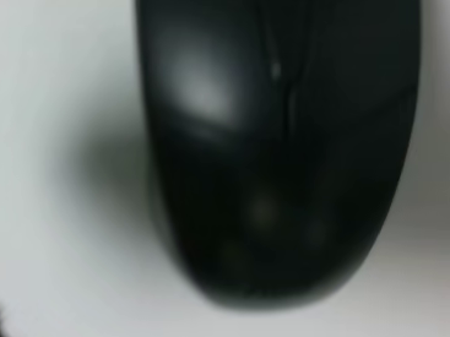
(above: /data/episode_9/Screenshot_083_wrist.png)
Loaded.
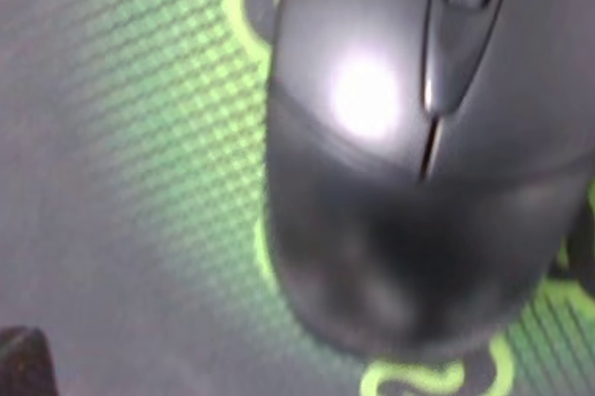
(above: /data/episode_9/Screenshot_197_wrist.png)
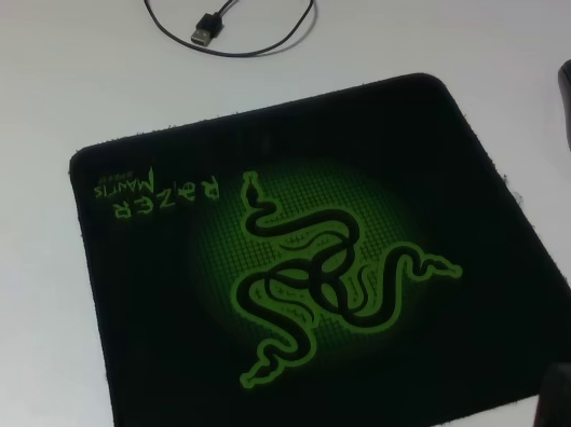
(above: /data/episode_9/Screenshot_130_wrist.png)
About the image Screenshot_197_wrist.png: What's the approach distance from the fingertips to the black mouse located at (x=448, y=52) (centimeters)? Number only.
3.9
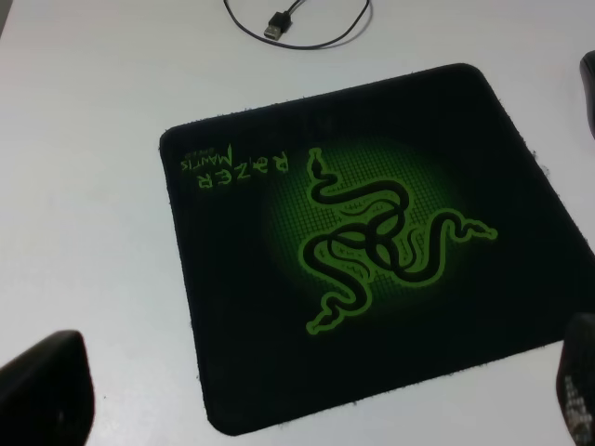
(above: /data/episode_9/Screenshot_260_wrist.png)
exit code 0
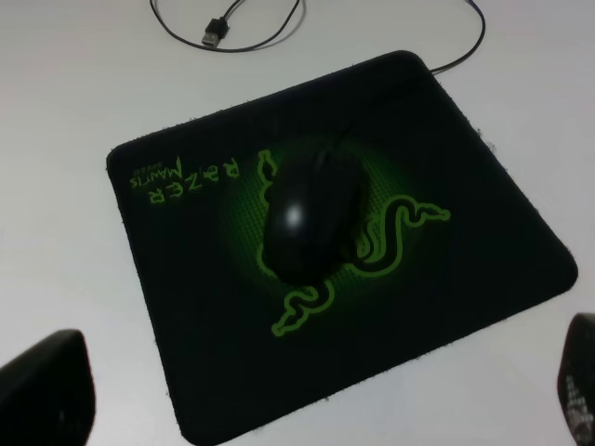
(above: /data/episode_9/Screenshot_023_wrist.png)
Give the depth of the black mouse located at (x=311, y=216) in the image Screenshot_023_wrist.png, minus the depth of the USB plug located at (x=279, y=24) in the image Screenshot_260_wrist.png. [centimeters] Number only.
-14.7
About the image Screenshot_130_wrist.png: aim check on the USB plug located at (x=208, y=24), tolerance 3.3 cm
no
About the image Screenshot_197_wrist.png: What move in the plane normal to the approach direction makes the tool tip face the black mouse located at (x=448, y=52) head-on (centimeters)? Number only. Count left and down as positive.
-0.2, -3.3
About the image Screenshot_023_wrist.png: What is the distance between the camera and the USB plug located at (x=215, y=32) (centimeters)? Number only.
51.1
